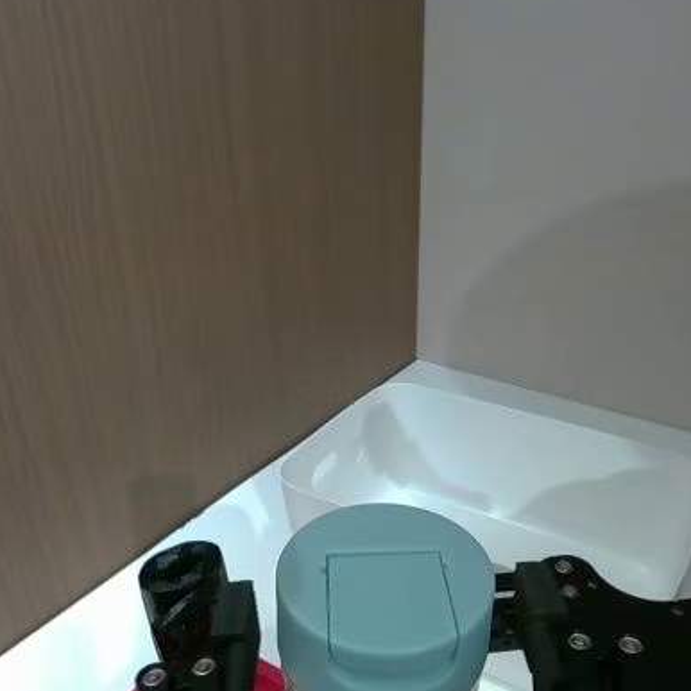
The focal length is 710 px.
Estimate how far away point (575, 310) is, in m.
0.827
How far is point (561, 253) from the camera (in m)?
0.811
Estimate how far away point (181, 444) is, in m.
0.646
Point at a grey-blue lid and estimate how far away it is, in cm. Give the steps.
Location: (383, 586)
Edge pixels: (278, 613), (491, 613)
Apparent size = 491 - 278 = 213 px
True size ≈ 5.0 cm
Depth = focal length × true size / apparent size = 710 × 5.0 / 213 = 16.7 cm
